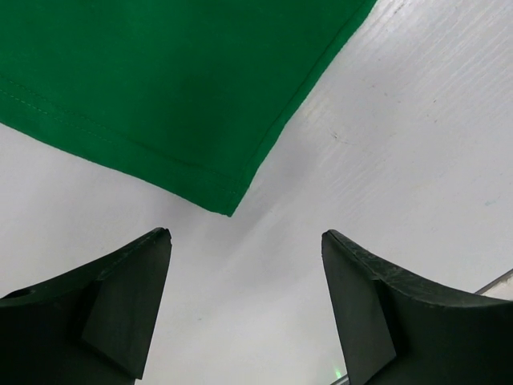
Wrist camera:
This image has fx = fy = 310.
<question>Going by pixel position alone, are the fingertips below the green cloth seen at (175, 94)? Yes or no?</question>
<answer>Yes.</answer>
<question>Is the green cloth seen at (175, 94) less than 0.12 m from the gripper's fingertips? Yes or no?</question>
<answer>Yes.</answer>
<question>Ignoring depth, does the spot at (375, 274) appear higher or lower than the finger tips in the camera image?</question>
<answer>Lower.</answer>
